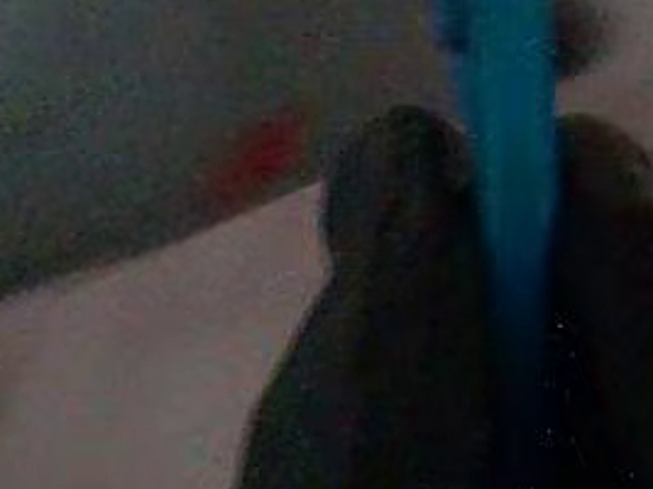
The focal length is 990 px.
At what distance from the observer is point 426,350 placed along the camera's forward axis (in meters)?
0.06

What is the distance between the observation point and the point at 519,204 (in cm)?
7.2

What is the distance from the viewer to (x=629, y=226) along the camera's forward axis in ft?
0.23

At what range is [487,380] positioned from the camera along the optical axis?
0.06m

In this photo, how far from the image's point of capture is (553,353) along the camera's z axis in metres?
0.07

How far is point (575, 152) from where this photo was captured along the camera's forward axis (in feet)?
0.25

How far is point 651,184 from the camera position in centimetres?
7.5

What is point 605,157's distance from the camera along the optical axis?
7.6cm

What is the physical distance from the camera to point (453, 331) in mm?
64
